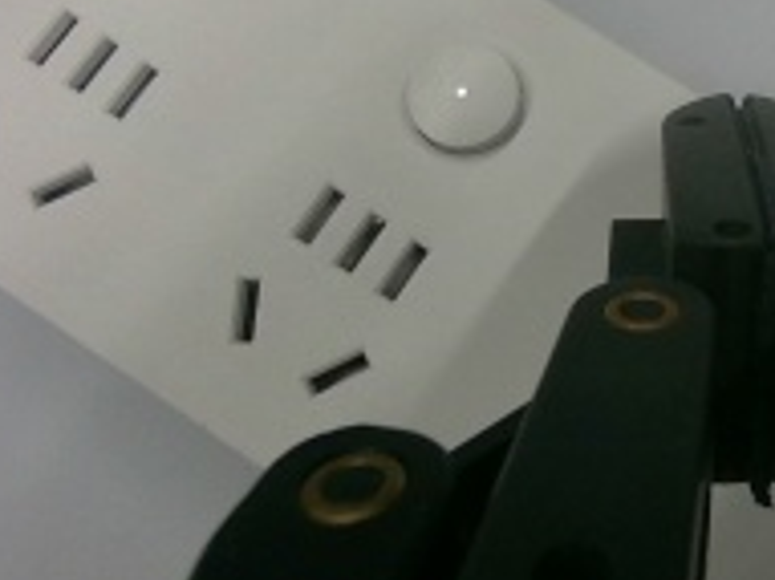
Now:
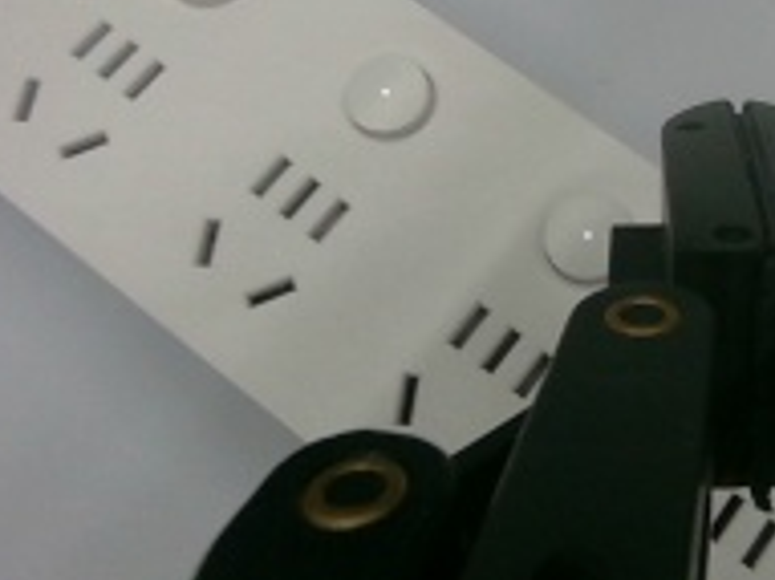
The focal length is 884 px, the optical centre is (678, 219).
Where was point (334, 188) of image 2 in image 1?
[136, 50]
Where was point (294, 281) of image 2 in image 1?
[92, 171]
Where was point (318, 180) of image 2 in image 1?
[115, 40]
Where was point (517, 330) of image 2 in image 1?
[381, 217]
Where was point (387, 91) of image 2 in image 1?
out of view
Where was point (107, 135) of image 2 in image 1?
out of view
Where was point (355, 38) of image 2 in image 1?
out of view
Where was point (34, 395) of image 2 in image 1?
out of view
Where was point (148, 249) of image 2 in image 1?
out of view
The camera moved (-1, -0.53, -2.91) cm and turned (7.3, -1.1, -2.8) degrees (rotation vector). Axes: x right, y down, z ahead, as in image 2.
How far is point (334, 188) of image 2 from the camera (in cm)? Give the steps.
In image 1: (136, 50)
Lens distortion: small
With the camera's turn undone = (136, 50) rotated by (-7.3, 1.1, 2.8) degrees = (174, 141)
Shift in x = 174 - 334 = -160 px
Pixels from centre = 174 - 678 = -504 px
Depth = (focal length * move right - pixels from centre * move ahead) / shift = (884 * (-1) - (-504) * (-2.91)) / (-160) = (-884 - 1466.64) / (-160) = -2350.64 / (-160) = 14.7 cm
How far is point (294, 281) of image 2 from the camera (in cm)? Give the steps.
In image 1: (92, 171)
Lens distortion: small
With the camera's turn undone = (92, 171) rotated by (-7.3, 1.1, 2.8) degrees = (117, 256)
Shift in x = 117 - 294 = -177 px
Pixels from centre = 117 - 678 = -561 px
Depth = (focal length * move right - pixels from centre * move ahead) / shift = (884 * (-1) - (-561) * (-2.91)) / (-177) = (-884 - 1632.51) / (-177) = -2516.51 / (-177) = 14.2 cm
